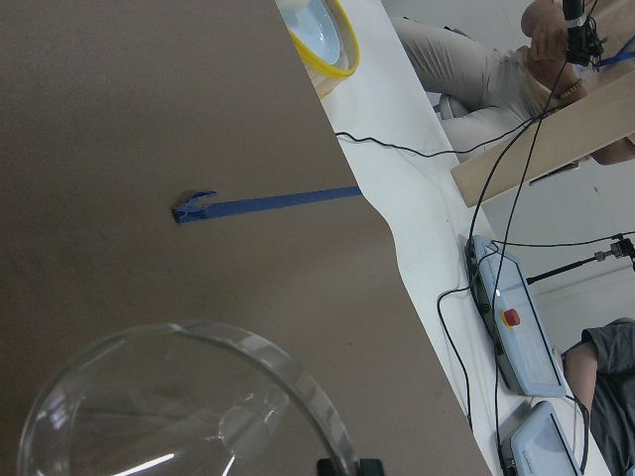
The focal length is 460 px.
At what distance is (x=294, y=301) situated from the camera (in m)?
0.32

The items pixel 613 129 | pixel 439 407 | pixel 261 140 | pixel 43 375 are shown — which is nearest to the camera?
pixel 43 375

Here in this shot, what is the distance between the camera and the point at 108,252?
23.2 centimetres

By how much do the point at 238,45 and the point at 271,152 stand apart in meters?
0.11

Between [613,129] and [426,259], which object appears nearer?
[426,259]

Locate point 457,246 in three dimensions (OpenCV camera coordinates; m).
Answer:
(0.262, 0.011, 0.866)

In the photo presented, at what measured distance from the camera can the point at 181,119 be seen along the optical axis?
308 mm

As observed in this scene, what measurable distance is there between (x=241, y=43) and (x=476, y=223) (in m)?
0.73

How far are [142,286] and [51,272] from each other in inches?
1.72

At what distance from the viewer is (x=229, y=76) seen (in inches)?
14.50

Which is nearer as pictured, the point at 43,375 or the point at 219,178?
the point at 43,375

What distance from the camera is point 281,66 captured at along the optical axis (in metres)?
0.43

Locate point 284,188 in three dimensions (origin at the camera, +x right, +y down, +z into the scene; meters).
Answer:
(-0.026, -0.041, 0.362)

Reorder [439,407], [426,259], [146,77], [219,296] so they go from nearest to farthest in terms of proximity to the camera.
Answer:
[219,296]
[146,77]
[439,407]
[426,259]

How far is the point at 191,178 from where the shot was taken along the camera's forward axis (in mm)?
295

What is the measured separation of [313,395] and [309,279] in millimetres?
149

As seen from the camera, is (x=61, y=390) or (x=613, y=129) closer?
(x=61, y=390)

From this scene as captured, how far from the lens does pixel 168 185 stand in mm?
278

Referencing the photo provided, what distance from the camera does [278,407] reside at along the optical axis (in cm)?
26.2

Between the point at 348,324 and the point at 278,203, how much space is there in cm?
10.7

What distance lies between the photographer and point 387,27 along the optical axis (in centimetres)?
109.9

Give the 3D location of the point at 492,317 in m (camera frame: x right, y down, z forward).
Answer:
(0.299, 0.132, 0.791)

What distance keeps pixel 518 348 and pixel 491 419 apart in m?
0.15
